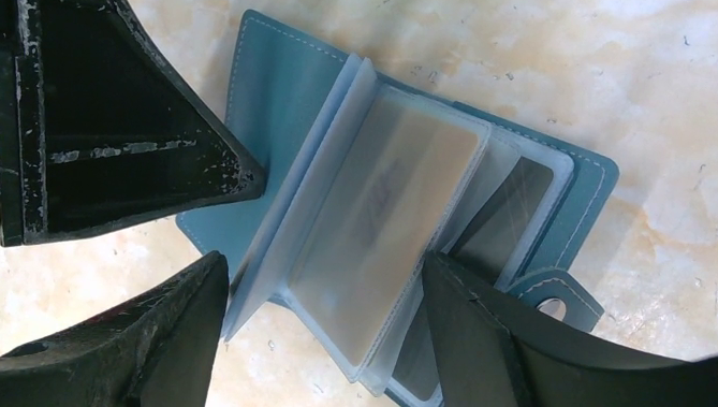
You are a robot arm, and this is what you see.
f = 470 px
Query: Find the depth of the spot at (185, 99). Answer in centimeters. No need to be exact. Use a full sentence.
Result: The spot at (185, 99) appears at a camera distance of 14 centimetres.
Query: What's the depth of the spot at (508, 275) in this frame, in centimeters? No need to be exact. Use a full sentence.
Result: From where the picture was taken, the spot at (508, 275) is about 14 centimetres away.
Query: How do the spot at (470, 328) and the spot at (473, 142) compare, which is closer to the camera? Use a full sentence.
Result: Of the spot at (470, 328) and the spot at (473, 142), the lower depth value goes to the spot at (470, 328).
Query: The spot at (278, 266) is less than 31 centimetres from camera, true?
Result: Yes
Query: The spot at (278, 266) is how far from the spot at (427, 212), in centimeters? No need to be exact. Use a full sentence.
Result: The spot at (427, 212) and the spot at (278, 266) sit about 6 centimetres from each other.
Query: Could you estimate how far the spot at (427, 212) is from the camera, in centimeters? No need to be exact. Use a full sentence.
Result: The spot at (427, 212) has a depth from the camera of 15 centimetres.
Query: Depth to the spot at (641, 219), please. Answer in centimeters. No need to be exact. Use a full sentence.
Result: The spot at (641, 219) has a depth from the camera of 16 centimetres.
